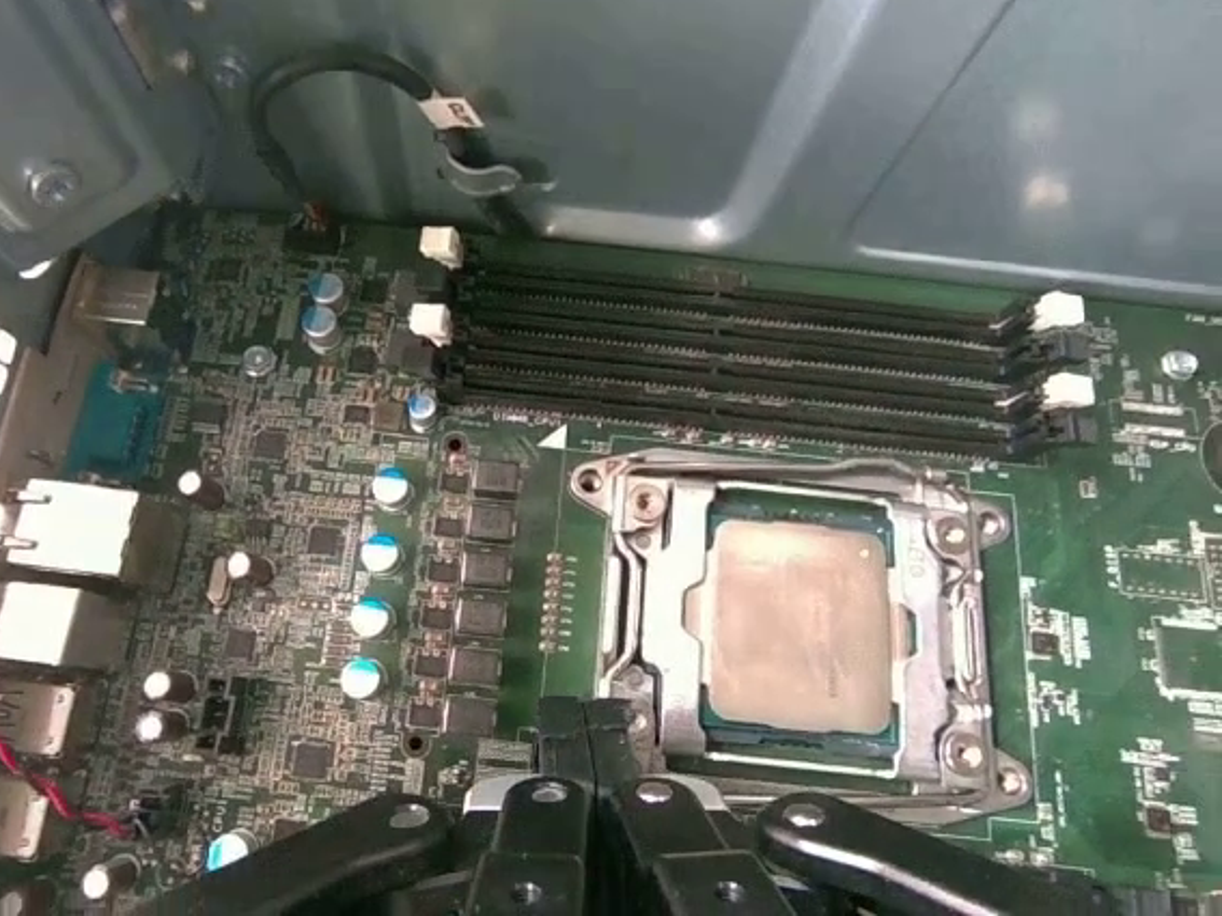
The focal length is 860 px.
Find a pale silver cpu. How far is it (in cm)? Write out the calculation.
Pixel: (802, 626)
Endpoints: (788, 522), (788, 729)
Apparent size = 729 - 522 = 207 px
Actual size: about 4.3 cm
Distance = focal length * actual size / apparent size = 860 * 4.3 / 207 = 17.9 cm
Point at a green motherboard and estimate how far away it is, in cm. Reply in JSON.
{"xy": [294, 526], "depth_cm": 19.4}
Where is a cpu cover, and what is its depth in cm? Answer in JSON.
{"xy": [792, 498], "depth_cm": 19.7}
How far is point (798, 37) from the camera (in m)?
0.154
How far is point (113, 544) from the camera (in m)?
0.163
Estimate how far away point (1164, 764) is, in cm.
18.3
